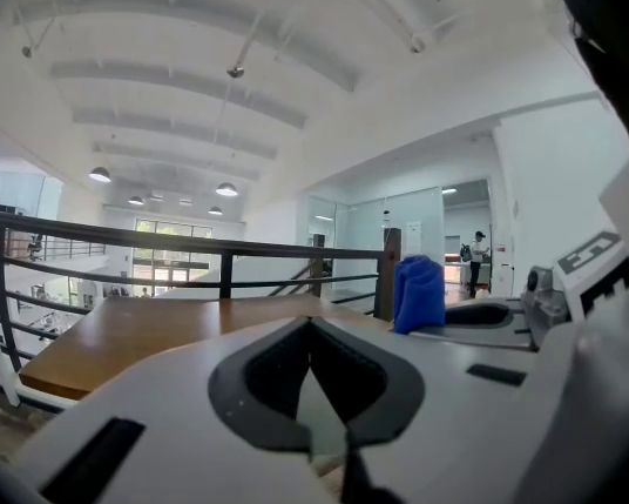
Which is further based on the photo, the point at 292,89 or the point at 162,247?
the point at 292,89

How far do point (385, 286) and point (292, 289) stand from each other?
1.43 metres

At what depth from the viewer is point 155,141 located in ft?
9.95

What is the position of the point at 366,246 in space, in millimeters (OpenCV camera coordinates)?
(1333, -138, 4470)

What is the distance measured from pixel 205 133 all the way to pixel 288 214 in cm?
287.4

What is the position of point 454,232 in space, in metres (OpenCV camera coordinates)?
(5.218, -0.621, 5.686)

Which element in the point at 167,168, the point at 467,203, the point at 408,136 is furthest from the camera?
the point at 467,203

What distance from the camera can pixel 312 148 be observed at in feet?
9.98

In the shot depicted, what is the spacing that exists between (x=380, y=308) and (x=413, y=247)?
2.35 meters

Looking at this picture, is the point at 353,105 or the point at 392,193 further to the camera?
the point at 392,193

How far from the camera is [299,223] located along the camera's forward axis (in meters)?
3.99

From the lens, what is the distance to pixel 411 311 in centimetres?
14.0

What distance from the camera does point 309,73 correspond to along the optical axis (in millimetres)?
1916

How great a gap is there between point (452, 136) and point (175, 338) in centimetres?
243.4

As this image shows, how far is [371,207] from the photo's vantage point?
4.36 m

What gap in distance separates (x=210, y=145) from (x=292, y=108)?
2.36m

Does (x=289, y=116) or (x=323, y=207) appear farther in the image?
(x=323, y=207)

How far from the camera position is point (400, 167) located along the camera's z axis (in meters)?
3.54

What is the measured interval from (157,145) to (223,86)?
2785mm

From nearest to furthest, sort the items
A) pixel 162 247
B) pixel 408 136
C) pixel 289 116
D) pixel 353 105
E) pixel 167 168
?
1. pixel 162 247
2. pixel 408 136
3. pixel 353 105
4. pixel 289 116
5. pixel 167 168

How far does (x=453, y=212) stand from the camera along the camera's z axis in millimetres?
5652

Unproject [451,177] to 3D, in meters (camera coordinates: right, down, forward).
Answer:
(2.657, -1.349, 2.789)

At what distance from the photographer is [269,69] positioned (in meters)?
1.88
